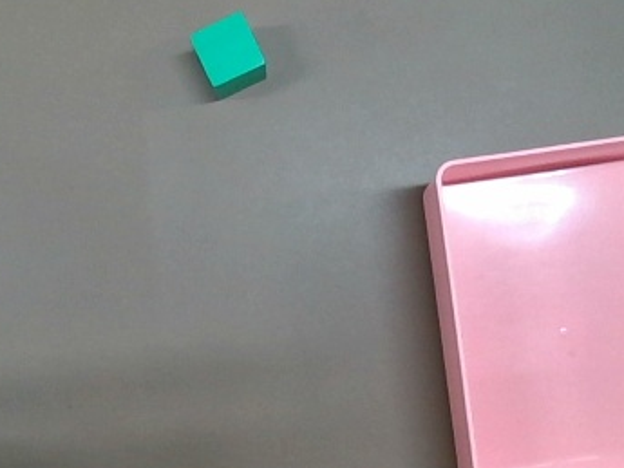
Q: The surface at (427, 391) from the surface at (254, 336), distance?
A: ~6.6 in.
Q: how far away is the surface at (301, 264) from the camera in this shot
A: ~25.2 in.
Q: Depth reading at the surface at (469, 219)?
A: ~25.5 in.
